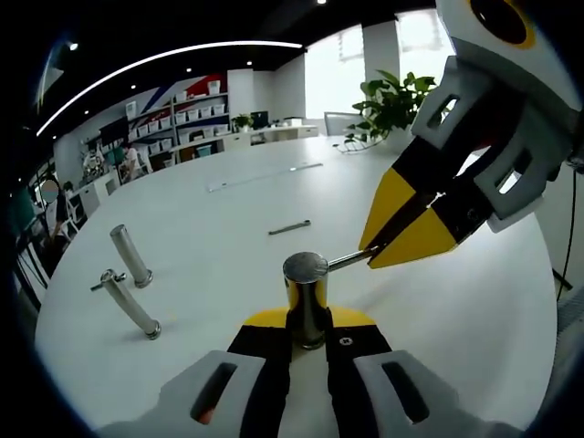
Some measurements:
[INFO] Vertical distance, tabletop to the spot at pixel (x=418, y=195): 3.6 inches
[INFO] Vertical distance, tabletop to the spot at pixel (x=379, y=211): 3.1 inches
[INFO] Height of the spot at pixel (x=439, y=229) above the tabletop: 3.3 inches
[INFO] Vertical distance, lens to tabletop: 4.9 inches
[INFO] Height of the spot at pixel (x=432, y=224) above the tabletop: 3.3 inches
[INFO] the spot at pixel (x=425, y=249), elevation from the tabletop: 2.9 inches
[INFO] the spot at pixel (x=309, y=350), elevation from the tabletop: 0.0 inches
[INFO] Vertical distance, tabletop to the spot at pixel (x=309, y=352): 0.0 inches
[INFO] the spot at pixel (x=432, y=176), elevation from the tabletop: 4.0 inches
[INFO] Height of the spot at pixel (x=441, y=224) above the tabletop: 3.4 inches
